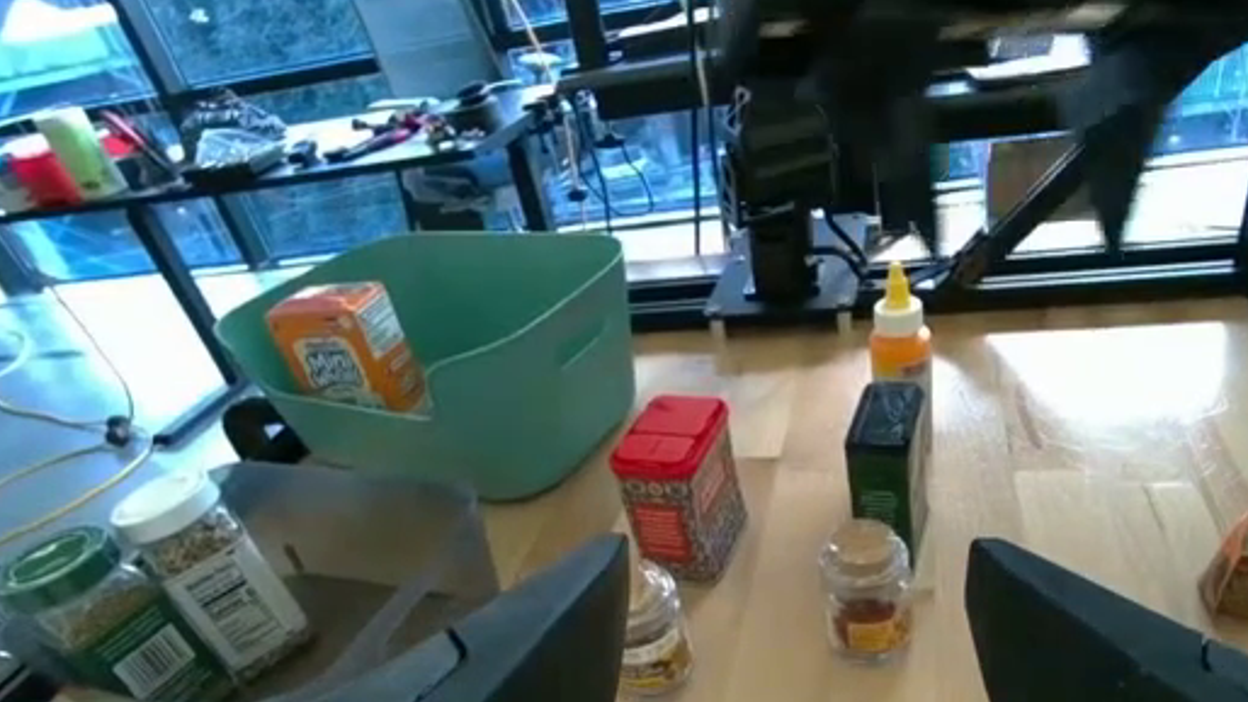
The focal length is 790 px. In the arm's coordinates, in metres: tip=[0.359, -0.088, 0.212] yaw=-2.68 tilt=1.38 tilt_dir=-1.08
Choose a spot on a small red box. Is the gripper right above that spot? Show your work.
Small red box: at (671, 460)
Spot straight below the gripper: below the picture
Gap right in the picture ~ -0.053 m
Gap up in the picture ~ 0.241 m
Picture right, in the arm's axes = (cos(yaw), sin(yaw)) = (cos(-2.68), sin(-2.68)) = (-0.895, -0.445)
Picture up, in the arm's axes = (-sin(yaw), cos(yaw)) = (0.445, -0.895)
Move = gap right * picture right + gap up * picture up = -0.053 * (-0.895, -0.445) + 0.241 * (0.445, -0.895) = (0.155, -0.192) m
Goal = tip + move = (0.359, -0.088) + (0.155, -0.192) = (0.514, -0.280) m
Length of the move = sqrt(0.155**2 + (-0.192)**2) = 0.247 m
Lined up (within 0.02 m)? 0.247 >= 0.02, so no
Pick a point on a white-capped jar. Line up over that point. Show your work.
White-capped jar: at (173, 521)
Spot straight below the gripper: below the picture
Gap right in the picture ~ -0.289 m
Gap up in the picture ~ 0.211 m
Picture right, in the arm's axes = (cos(yaw), sin(yaw)) = (cos(-2.68), sin(-2.68)) = (-0.895, -0.445)
Picture up, in the arm's axes = (-sin(yaw), cos(yaw)) = (0.445, -0.895)
Move = gap right * picture right + gap up * picture up = -0.289 * (-0.895, -0.445) + 0.211 * (0.445, -0.895) = (0.353, -0.060) m
Goal = tip + move = (0.359, -0.088) + (0.353, -0.060) = (0.712, -0.148) m
Length of the move = sqrt(0.353**2 + (-0.060)**2) = 0.358 m
Already lined up (within 0.02 m)? 0.358 >= 0.02, so no
